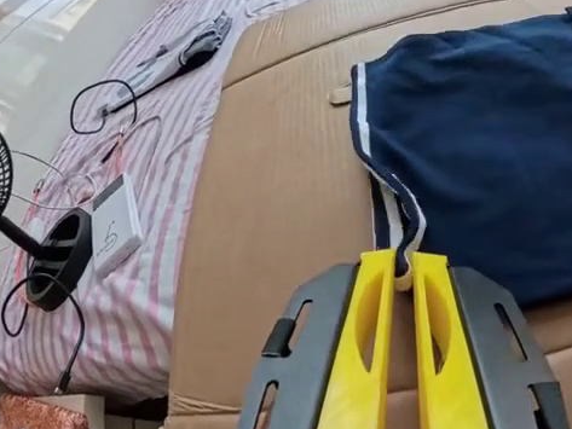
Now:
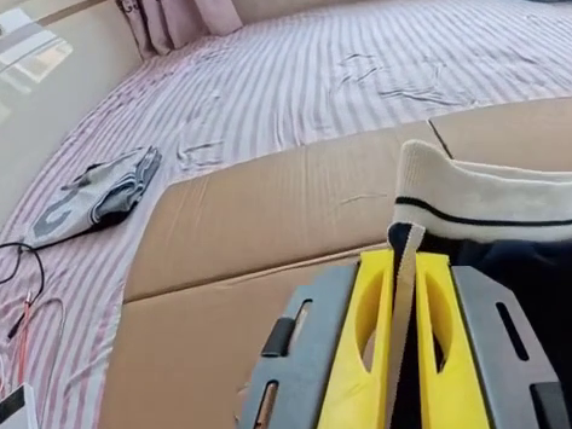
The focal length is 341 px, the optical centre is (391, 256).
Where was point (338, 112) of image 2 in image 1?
out of view
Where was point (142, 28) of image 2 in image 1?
out of view
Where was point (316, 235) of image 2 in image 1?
[383, 14]
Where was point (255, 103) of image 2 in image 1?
out of view
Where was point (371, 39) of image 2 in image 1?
out of view
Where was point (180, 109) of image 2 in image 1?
out of view
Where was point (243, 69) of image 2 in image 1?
out of view
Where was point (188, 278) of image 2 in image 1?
[280, 57]
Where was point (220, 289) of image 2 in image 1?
[310, 52]
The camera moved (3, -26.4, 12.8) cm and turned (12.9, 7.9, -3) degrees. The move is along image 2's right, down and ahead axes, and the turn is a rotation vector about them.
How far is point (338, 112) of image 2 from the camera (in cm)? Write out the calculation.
In image 1: out of view, so can't triangulate
Depth ≈ 70.9 cm
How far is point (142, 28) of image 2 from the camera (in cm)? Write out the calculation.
In image 1: out of view, so can't triangulate
Depth ≈ 126.2 cm
